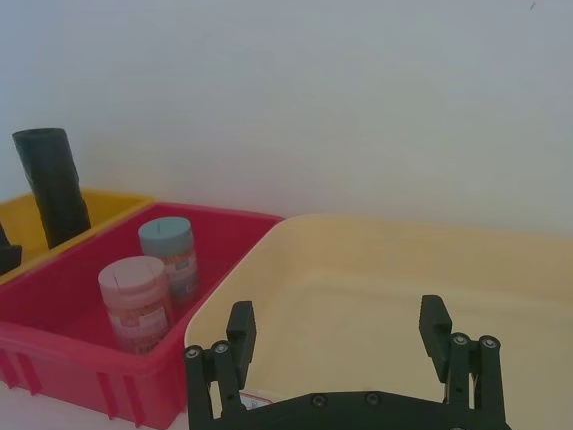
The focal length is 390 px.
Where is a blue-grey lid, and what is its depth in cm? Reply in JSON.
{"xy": [167, 236], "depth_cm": 36.8}
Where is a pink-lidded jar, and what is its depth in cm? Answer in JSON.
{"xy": [134, 282], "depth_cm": 29.8}
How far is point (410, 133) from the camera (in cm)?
39.6
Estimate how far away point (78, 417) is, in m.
0.29
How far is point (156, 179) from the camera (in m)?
0.51
